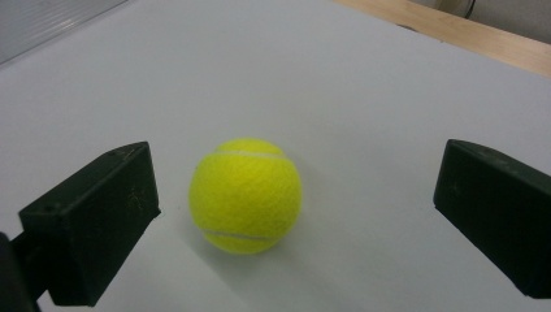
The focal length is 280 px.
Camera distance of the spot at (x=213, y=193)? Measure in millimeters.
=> 142 mm
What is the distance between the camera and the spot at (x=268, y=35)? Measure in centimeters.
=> 32.4 cm
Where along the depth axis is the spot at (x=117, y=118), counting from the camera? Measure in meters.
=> 0.255 m
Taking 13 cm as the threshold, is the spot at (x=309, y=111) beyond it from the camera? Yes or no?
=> yes
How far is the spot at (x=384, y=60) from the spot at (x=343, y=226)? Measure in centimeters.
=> 18.8 cm
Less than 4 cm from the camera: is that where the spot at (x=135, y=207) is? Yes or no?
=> no
